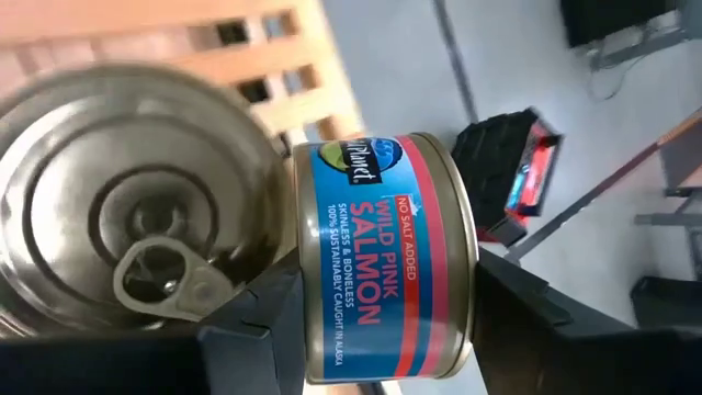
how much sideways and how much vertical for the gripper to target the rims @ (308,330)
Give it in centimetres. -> left by 2.2 cm, then down by 0.3 cm
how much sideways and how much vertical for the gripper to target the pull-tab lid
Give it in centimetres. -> left by 8.3 cm, then up by 0.4 cm
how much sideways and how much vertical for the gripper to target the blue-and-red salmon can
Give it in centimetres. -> left by 0.4 cm, then up by 1.3 cm
